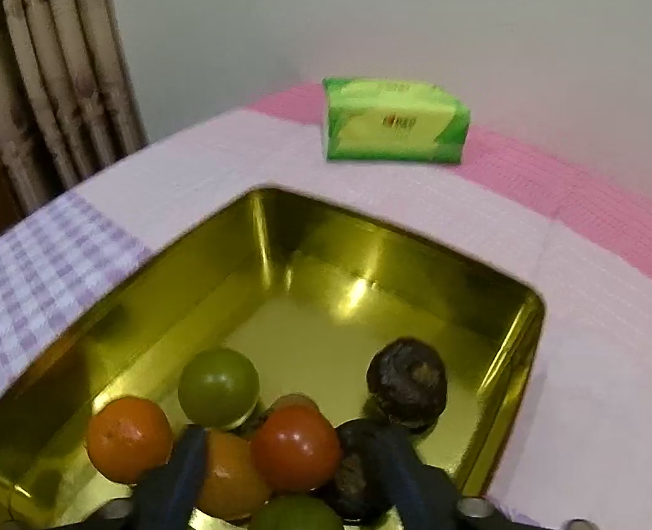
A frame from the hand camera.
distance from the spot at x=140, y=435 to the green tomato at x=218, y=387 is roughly 3.8 cm
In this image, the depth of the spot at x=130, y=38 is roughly 80.9 cm.
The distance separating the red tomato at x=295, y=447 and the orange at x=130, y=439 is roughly 6.8 cm.
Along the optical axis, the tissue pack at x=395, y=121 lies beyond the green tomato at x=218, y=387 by 18.5 cm.
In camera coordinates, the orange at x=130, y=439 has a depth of 12.5 cm.
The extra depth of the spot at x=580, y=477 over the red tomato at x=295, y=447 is 2.3 cm.
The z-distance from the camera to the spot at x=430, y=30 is 41.1 cm.
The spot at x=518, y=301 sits 16.9 cm from the camera.
